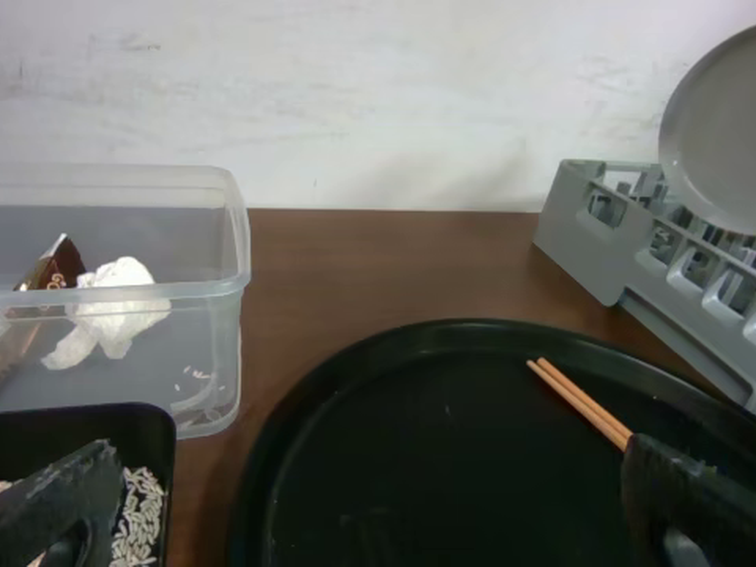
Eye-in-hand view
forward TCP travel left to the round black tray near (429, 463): 16 centimeters
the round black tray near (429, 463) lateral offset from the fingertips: Right: 3 centimeters
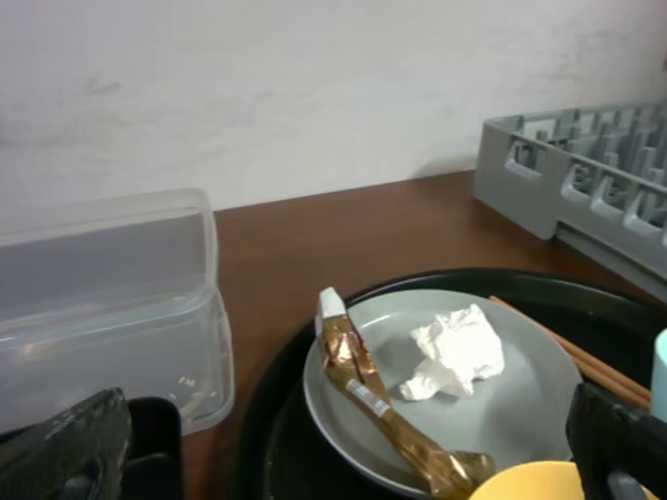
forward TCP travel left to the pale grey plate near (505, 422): 15 centimeters
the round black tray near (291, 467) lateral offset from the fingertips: Left: 4 centimeters
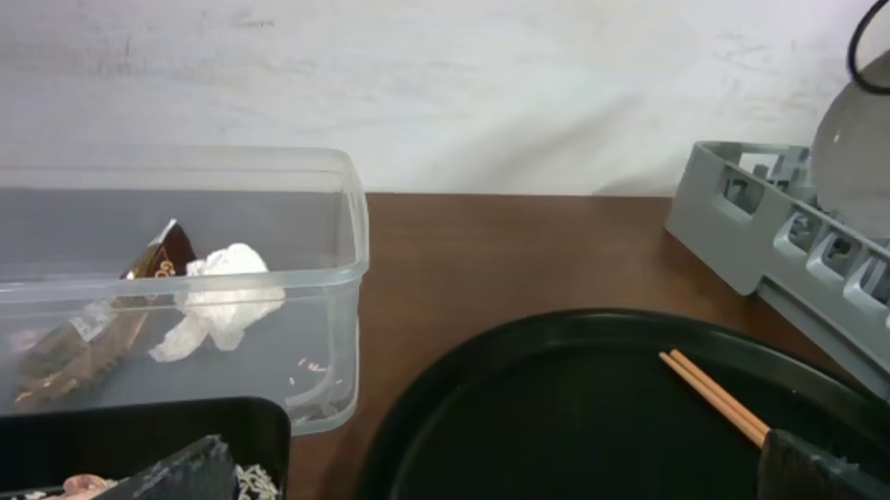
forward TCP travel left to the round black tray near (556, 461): 16 centimeters
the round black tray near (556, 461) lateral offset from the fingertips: Right: 3 centimeters
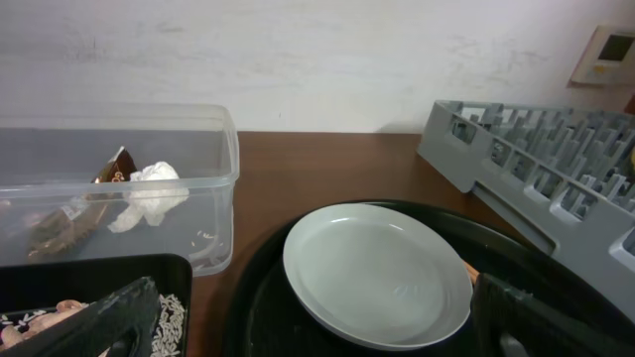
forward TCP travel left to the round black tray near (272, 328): 12 centimeters
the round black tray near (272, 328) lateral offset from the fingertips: Left: 4 centimeters
